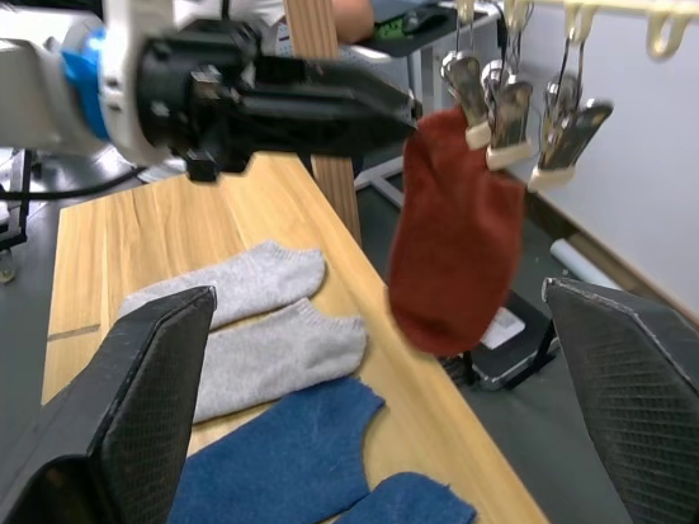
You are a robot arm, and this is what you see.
Question: For my depth test, please say which of the point at (239, 335) and the point at (620, 363) is the farther object.
A: the point at (239, 335)
B: the point at (620, 363)
Answer: A

Question: In this image, which is closer: the point at (56, 119) or the point at (642, 420)?
A: the point at (56, 119)
B: the point at (642, 420)
Answer: B

Question: Compute the depth of the point at (278, 123) in camera coordinates.
A: 53 mm
B: 202 mm
C: 103 mm
D: 27 mm
Answer: B

Question: The point at (346, 107): more than 400 mm from the lens or not?
A: No
B: Yes
Answer: A

Question: Any idea how far the point at (642, 420) is from the point at (239, 335)?
A: 359 mm
B: 700 mm
Answer: A

